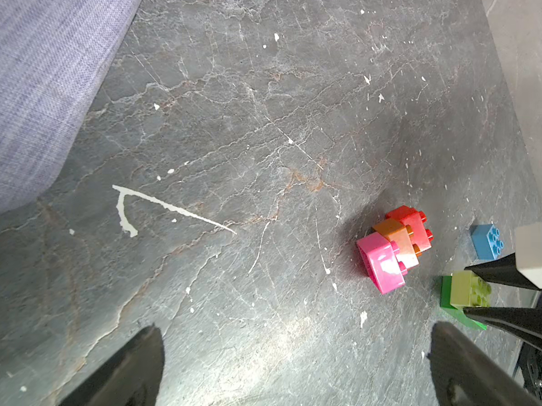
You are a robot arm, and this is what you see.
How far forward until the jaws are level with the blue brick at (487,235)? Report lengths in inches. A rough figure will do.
The approach-axis offset between the TCP and the blue brick at (487,235) is 10 in.

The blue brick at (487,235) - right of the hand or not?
Yes

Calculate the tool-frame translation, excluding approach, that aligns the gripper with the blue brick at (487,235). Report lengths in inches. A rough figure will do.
The in-plane displacement from the gripper axis to the blue brick at (487,235) amounts to 9 in to the right and 6 in down.

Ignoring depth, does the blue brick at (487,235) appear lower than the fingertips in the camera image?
No.

